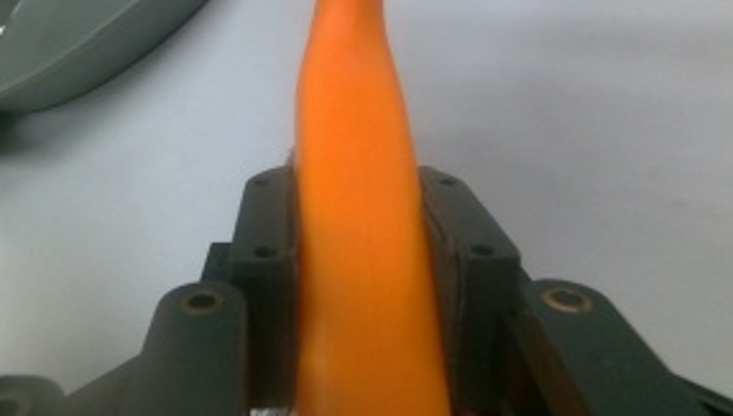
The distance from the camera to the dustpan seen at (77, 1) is 28.7 centimeters.
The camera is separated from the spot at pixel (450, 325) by 7.9 centimeters.
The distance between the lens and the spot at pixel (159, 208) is 19.2 centimeters.
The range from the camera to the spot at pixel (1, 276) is 20.3 centimeters.
